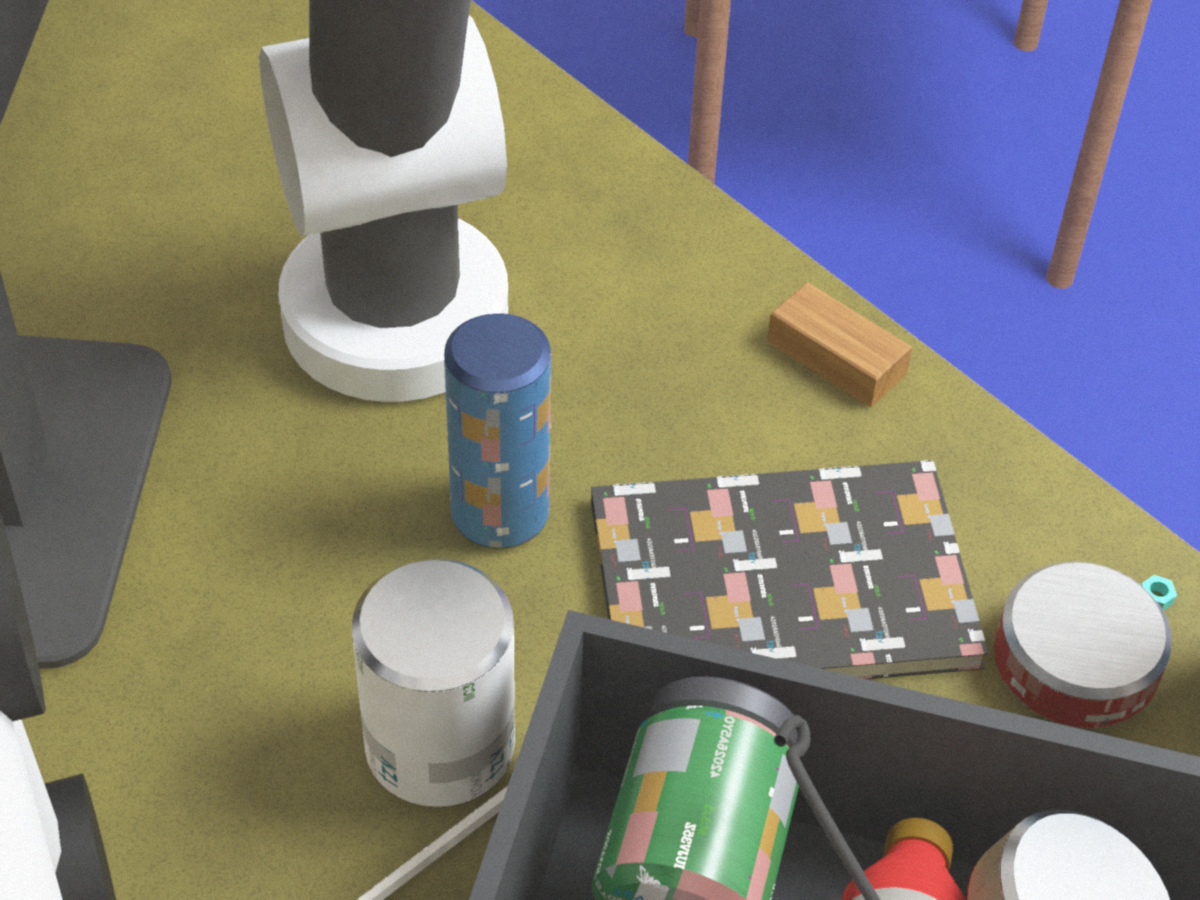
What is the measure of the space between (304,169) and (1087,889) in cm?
51.3

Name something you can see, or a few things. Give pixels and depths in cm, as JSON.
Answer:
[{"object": "can", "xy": [498, 428], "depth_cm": 104.9}, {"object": "book", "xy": [796, 567], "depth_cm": 110.9}]

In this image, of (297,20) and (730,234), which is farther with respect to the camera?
(297,20)

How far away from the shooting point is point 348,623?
1096 millimetres

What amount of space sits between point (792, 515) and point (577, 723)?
0.649 ft

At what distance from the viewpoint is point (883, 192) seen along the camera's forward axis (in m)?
2.267

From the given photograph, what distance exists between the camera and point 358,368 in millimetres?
1171

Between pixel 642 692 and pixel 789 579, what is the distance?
15.8 cm

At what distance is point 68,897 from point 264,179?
616mm

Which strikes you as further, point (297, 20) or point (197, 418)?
point (297, 20)

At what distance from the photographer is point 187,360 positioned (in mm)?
1211

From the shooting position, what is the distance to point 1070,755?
92.4 cm

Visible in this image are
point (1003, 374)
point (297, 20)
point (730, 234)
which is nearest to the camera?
point (730, 234)

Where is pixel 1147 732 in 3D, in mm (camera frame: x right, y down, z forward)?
(276, 143, 1066)

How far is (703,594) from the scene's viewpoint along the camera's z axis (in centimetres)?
109.6

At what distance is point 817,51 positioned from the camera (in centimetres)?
241.5

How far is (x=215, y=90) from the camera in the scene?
1362 millimetres

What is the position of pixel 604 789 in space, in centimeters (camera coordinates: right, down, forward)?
(0.2, 16.6, 103.3)
